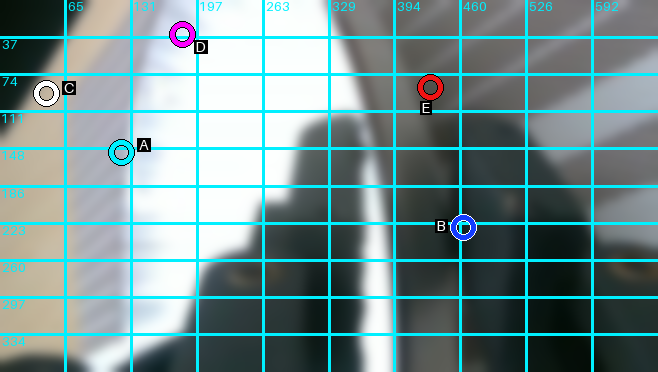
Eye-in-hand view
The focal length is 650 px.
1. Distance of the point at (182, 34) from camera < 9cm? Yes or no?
no
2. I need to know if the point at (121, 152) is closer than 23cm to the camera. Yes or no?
no
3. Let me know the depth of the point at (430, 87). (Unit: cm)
16.4
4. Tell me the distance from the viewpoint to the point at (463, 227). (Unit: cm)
9.3
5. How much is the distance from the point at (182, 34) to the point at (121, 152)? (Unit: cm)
12.9
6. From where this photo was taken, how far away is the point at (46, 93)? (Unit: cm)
43.3
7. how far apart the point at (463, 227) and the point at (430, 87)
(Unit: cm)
7.8
